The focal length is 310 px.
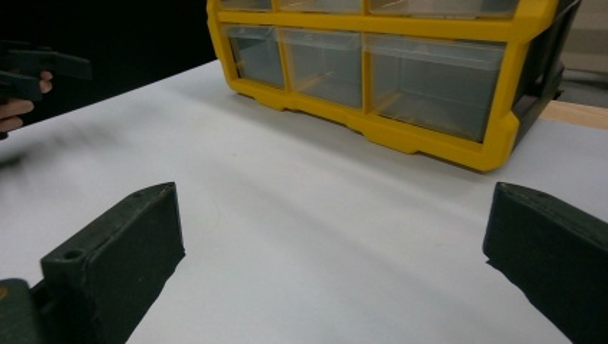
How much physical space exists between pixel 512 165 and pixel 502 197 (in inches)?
9.41

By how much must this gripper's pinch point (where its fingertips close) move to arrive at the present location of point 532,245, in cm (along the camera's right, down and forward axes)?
(3.8, 0.9, -4.9)

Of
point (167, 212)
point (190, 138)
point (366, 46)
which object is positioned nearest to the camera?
point (167, 212)

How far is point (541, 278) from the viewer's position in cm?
6.2

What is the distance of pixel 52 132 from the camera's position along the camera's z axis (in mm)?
466

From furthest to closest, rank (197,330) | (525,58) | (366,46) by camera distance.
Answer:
(366,46)
(525,58)
(197,330)

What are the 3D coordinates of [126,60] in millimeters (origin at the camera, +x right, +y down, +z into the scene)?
(-684, -430, 1199)

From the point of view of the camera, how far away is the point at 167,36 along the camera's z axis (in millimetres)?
1286

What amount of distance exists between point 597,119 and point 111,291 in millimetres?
420

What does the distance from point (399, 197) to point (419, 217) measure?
0.085ft

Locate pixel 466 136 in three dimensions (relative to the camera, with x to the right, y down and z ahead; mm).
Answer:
(137, -29, 261)

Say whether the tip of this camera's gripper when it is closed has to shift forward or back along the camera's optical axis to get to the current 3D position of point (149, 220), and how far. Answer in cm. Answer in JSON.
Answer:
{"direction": "back", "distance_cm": 3.6}

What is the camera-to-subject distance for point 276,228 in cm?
24.2

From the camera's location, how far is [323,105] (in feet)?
1.17

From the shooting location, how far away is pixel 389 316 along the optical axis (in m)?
0.17

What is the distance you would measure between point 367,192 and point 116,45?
4.161 ft

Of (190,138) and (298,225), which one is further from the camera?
(190,138)

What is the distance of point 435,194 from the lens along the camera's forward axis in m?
0.25

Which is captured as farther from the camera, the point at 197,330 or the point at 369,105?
the point at 369,105

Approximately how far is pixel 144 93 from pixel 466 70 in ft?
1.72

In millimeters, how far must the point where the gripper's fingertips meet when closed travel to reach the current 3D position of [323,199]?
151

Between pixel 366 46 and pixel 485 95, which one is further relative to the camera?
pixel 366 46

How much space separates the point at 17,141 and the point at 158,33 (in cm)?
96.9

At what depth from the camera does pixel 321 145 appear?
0.34 meters

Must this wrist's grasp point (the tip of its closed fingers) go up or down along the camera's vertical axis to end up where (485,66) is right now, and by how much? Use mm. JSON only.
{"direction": "up", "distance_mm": 80}

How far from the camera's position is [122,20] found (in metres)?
1.15

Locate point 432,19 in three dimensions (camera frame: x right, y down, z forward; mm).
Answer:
(97, -115, 233)
